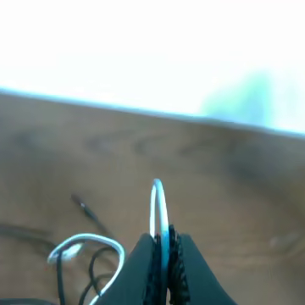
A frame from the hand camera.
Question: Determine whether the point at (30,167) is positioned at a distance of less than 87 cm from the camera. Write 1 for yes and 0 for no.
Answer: 1

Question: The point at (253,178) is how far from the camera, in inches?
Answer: 25.2 in

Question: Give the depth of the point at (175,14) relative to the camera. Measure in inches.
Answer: 16.9 in

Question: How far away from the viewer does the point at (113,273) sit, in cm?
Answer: 39.3 cm

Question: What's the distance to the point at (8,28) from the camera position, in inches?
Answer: 15.6 in

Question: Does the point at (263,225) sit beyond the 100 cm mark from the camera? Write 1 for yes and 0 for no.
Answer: 0

